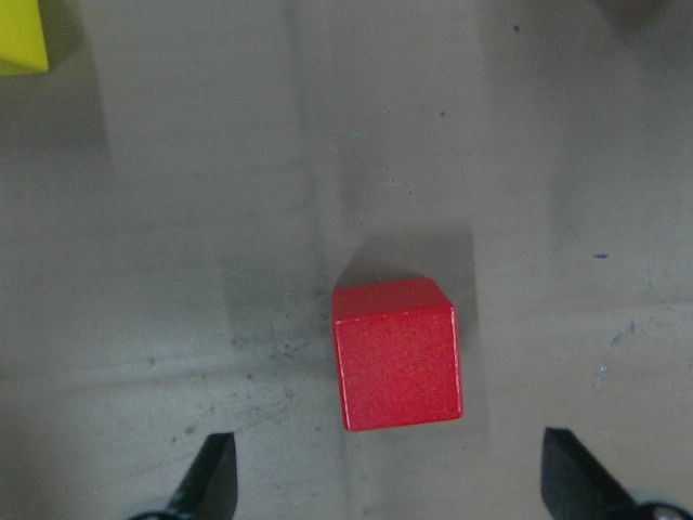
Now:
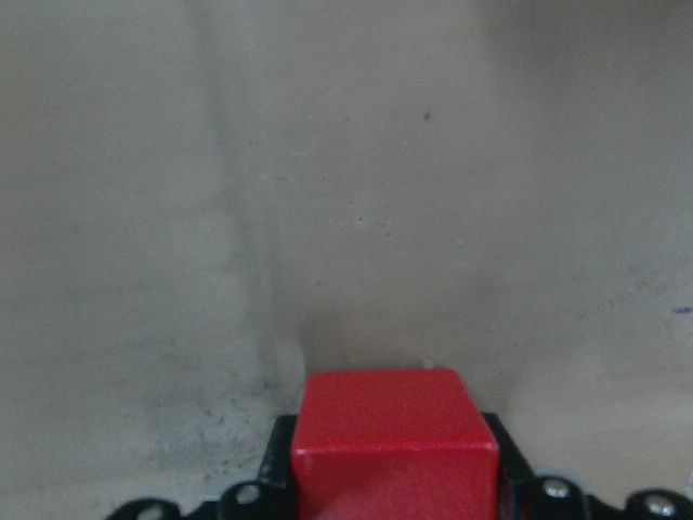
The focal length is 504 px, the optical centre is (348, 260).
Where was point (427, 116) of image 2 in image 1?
[442, 114]
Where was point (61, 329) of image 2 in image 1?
[178, 246]
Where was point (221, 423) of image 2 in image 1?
[286, 317]
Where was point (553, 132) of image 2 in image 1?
[524, 131]
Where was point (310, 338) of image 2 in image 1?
[352, 261]
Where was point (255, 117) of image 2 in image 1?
[327, 106]
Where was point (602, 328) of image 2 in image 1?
[547, 265]
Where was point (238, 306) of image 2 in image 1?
[305, 236]
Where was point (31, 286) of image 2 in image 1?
[159, 214]
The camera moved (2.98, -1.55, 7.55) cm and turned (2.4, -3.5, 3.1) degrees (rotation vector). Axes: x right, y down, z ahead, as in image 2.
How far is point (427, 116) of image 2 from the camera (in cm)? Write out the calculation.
In image 1: (442, 114)
Lens distortion: small
Without the rotation = (442, 114) rotated by (-2.4, 3.5, -3.1) degrees = (465, 129)
Parallax in x = 465 - 427 = 38 px
Pixels from centre = 465 - 348 = 117 px
Depth = (focal length · move right - pixels from centre · move ahead) / parallax = (504 · 2.98 - 117 · 7.55) / 38 = (1501.92 - 883.35) / 38 = 618.57 / 38 = 16.3 cm
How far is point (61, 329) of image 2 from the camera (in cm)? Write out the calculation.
In image 1: (178, 246)
Lens distortion: small
Without the rotation = (178, 246) rotated by (-2.4, 3.5, -3.1) degrees = (212, 275)
Parallax in x = 212 - 61 = 151 px
Pixels from centre = 212 - 348 = -136 px
Depth = (focal length · move right - pixels from centre · move ahead) / parallax = (504 · 2.98 - (-136) · 7.55) / 151 = (1501.92 - (-1026.8)) / 151 = 2528.72 / 151 = 16.7 cm
